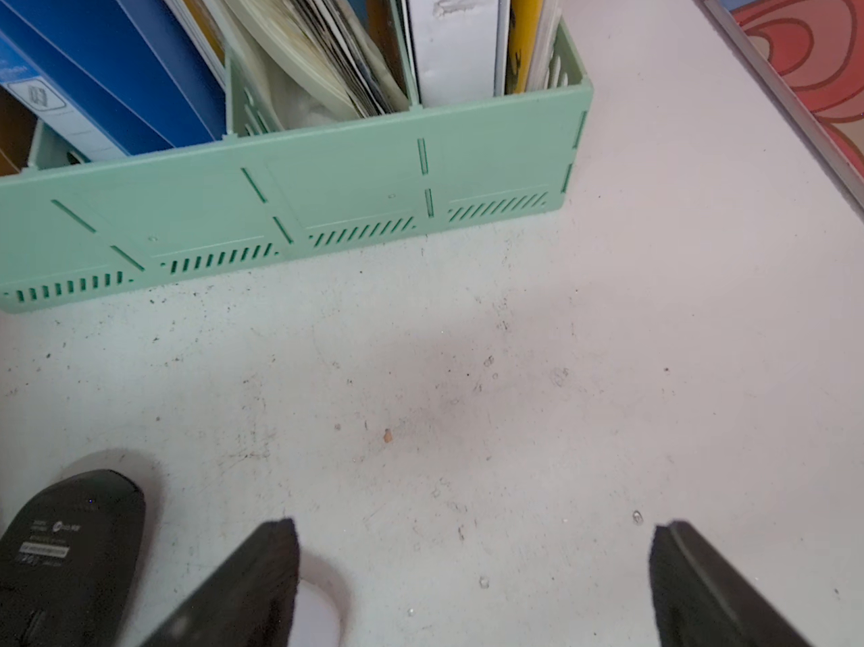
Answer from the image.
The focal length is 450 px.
1. From the fingertips, how would one move along the gripper's axes to arrive at the mint-green file organizer at (209, 222) (millimetres)?
left 142; up 13; forward 158
